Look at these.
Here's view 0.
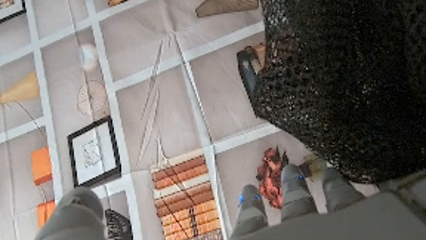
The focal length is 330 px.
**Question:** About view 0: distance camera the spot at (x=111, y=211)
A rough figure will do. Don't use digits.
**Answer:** fifty-nine centimetres

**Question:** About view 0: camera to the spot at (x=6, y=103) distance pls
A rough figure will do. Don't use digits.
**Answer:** seventy-two centimetres

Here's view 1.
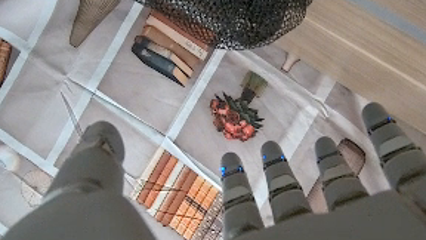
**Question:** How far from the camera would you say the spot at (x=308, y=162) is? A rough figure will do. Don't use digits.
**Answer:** fifty-five centimetres

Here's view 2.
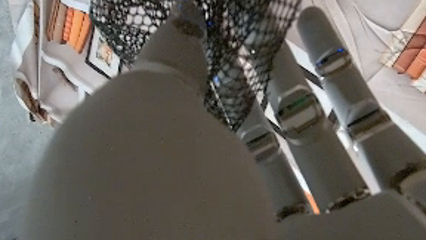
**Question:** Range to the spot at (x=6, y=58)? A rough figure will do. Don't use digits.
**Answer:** ninety-seven centimetres

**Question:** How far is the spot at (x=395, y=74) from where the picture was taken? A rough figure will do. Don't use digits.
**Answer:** thirty-six centimetres

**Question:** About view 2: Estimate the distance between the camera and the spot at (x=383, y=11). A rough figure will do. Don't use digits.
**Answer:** thirty-five centimetres

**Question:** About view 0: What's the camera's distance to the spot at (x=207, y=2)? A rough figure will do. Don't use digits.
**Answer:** sixty-four centimetres

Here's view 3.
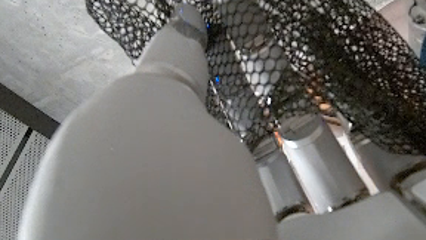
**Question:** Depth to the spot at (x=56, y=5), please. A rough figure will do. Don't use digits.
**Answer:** ninety-three centimetres

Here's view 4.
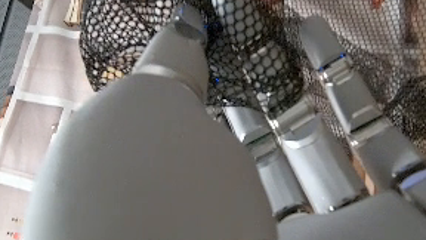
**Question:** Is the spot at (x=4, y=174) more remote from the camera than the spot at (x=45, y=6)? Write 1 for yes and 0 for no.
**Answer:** 0

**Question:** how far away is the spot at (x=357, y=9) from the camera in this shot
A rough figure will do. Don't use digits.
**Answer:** sixty-two centimetres

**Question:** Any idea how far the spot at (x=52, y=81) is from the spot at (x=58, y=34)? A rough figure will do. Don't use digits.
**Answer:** eleven centimetres

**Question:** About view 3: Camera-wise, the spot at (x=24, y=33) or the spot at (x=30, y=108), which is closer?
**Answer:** the spot at (x=24, y=33)

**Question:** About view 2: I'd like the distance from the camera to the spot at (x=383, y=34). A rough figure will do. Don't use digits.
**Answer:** thirty-six centimetres

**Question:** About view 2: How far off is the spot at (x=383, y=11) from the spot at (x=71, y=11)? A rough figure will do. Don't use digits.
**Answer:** sixty-one centimetres

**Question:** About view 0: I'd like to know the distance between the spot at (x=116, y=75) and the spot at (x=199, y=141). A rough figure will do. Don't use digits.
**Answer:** twenty-one centimetres

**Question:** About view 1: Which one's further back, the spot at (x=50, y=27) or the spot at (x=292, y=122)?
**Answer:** the spot at (x=50, y=27)

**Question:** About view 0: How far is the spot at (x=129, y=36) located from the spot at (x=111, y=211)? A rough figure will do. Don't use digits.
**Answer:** thirty-one centimetres

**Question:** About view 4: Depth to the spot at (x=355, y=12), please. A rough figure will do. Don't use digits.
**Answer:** sixty-two centimetres

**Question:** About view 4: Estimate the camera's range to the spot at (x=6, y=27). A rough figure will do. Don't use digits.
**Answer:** one hundred fifty-six centimetres

